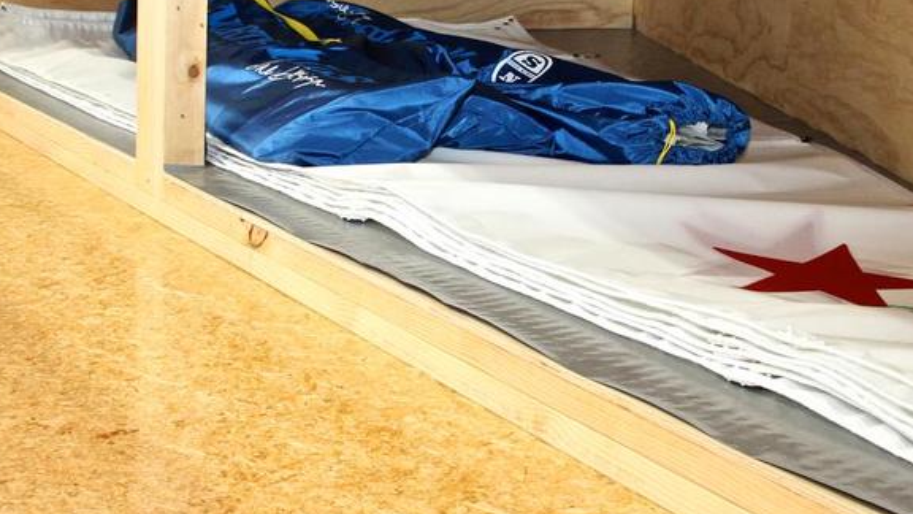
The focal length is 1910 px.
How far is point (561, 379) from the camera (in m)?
2.682
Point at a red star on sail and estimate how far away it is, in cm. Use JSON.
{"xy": [829, 276], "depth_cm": 310.9}
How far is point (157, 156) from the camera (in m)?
3.625
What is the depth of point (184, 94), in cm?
361.2
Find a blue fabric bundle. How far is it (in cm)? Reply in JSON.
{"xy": [431, 94], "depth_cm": 371.5}
